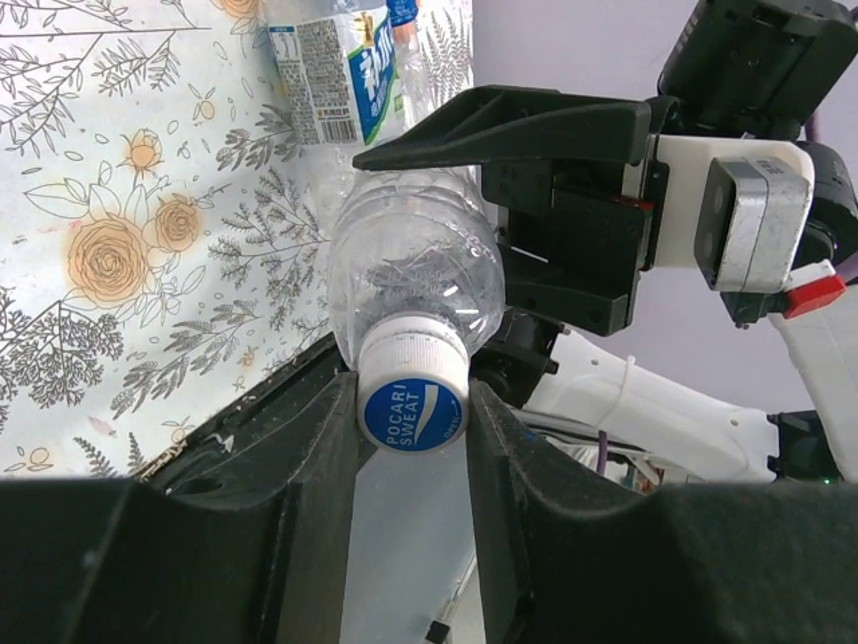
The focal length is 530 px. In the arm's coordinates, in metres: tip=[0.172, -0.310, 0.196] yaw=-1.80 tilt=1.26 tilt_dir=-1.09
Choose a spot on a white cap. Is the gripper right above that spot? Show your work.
White cap: pixel (412, 392)
Where the gripper would land: (32, 335)
Error right in the image ≈ -0.016 m, ignoring height (the point only appears right of the landing spot because of the viewpoint)
Error up in the image ≈ 0.006 m, ignoring height (the point only appears below the landing spot because of the viewpoint)
Image right, in the arm's axes = (cos(yaw), sin(yaw)) = (cos(-1.80), sin(-1.80)) = (-0.227, -0.974)
Image up, in the arm's axes = (-sin(yaw), cos(yaw)) = (0.974, -0.227)
Move = error right * image right + error up * image up = -0.016 * (-0.227, -0.974) + 0.006 * (0.974, -0.227) = (0.009, 0.014) m
Goal = tip + move = (0.172, -0.310) + (0.009, 0.014) = (0.181, -0.296) m
Length of the move = sqrt(0.009^2 + 0.014^2) = 0.017 m
Lined up (within 0.02 m)? 0.017 < 0.02, so yes
